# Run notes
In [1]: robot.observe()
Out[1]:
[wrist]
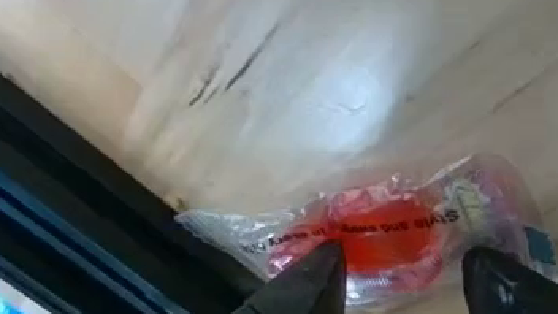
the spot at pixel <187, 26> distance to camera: 102 mm
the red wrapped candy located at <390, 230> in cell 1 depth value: 104 mm
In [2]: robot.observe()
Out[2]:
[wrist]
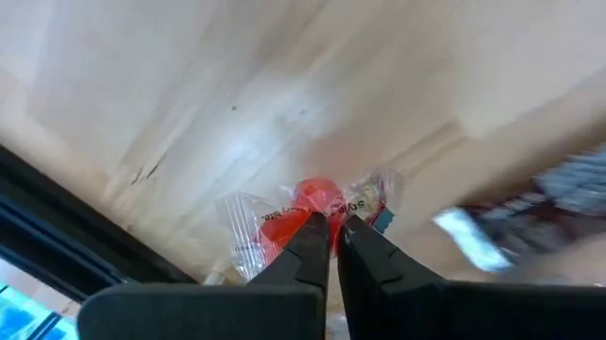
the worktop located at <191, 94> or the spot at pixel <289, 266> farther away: the worktop located at <191, 94>
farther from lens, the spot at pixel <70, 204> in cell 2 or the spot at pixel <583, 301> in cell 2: the spot at pixel <70, 204> in cell 2
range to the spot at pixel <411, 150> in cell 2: 114 mm
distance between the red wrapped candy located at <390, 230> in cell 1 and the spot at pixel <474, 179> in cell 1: 23 mm
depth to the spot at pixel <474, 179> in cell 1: 88 mm
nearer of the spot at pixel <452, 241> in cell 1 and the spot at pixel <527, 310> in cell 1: the spot at pixel <527, 310> in cell 1
